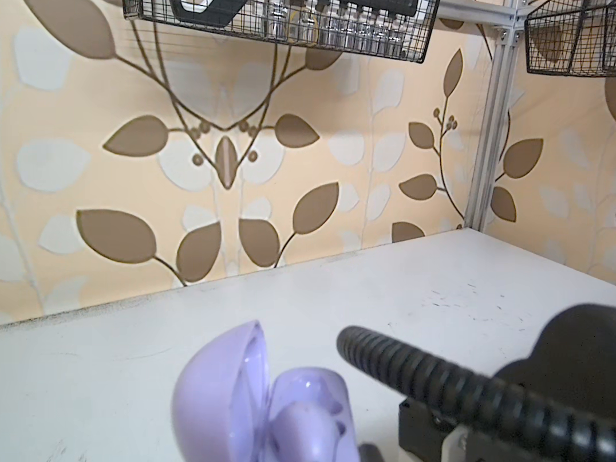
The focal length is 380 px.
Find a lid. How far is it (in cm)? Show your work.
Pixel: (222, 388)
Edges: (173, 398), (265, 412)
Span in the image = sqrt((265 - 173)^2 + (412 - 398)^2) = 93 px
Actual span: about 2.0 cm
Distance = focal length * actual span / span in the image = 380 * 2.0 / 93 = 8.2 cm
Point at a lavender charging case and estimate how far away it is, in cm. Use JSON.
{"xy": [264, 441], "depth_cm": 8.0}
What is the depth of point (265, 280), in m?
0.627
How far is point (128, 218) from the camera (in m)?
0.558
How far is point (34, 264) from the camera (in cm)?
51.8
